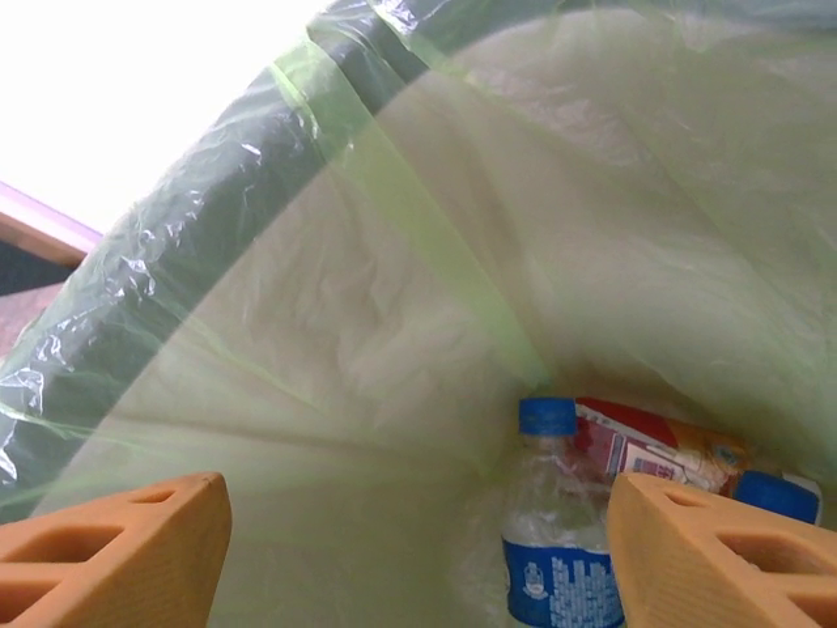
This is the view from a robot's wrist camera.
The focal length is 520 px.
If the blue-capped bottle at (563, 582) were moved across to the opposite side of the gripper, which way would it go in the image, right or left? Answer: left
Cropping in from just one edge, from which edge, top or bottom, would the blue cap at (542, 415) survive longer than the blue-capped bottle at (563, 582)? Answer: bottom
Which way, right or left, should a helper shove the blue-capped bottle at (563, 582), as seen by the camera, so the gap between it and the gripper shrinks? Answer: left
